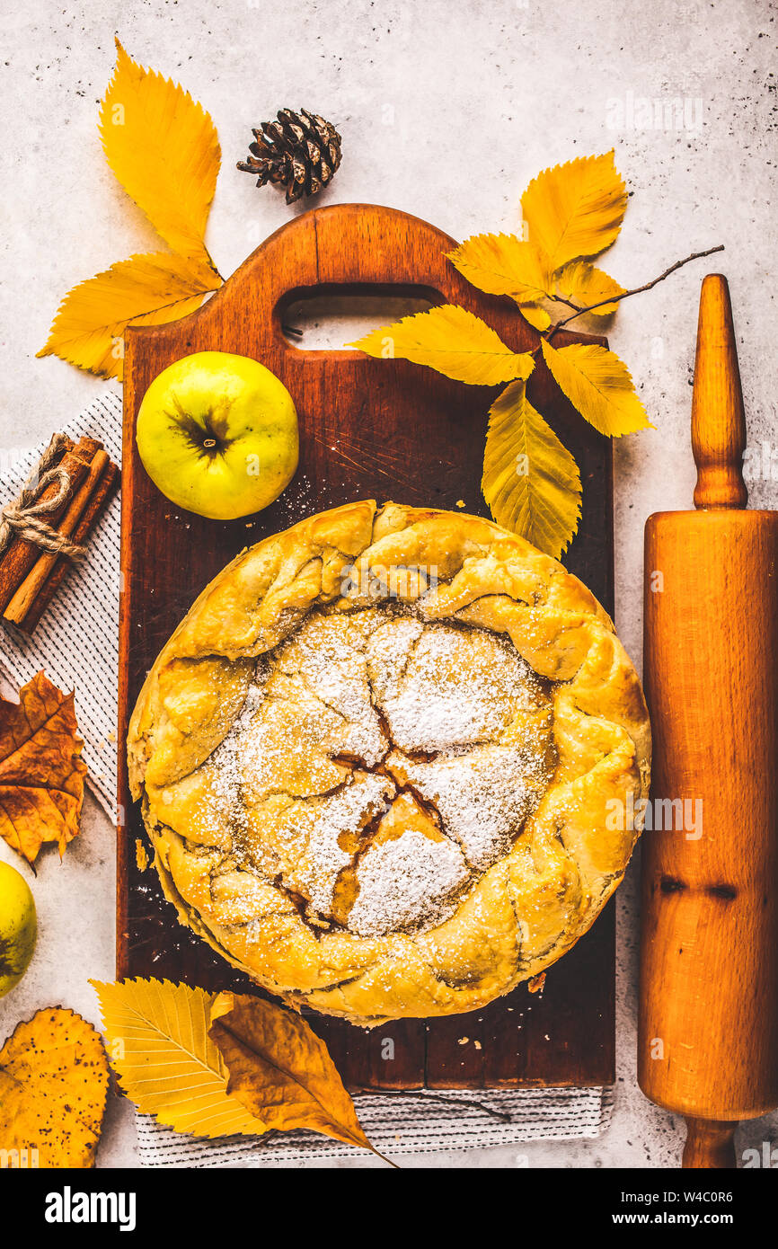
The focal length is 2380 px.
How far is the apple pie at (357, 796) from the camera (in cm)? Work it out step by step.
Endpoints: (367, 499), (367, 1026)
Actual span: about 21.8 cm
Span in the image = 1026 - 499 = 527 px
Depth = focal length * actual span / span in the image = 2380 * 21.8 / 527 = 98.5 cm
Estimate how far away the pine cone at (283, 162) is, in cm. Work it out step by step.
Endpoints: (252, 128), (332, 178)
Actual span: about 4.2 cm
Span in the image = sqrt((332 - 252)^2 + (178 - 128)^2) = 94 px
Depth = focal length * actual span / span in the image = 2380 * 4.2 / 94 = 106.3 cm
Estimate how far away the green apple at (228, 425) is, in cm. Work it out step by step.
Endpoints: (217, 352), (217, 519)
Actual span: about 7.0 cm
Span in the image = 519 - 352 = 167 px
Depth = focal length * actual span / span in the image = 2380 * 7.0 / 167 = 99.8 cm
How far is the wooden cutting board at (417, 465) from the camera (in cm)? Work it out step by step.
Endpoints: (367, 202), (362, 1087)
Actual span: about 38.5 cm
Span in the image = sqrt((367 - 362)^2 + (1087 - 202)^2) = 885 px
Depth = focal length * actual span / span in the image = 2380 * 38.5 / 885 = 103.5 cm
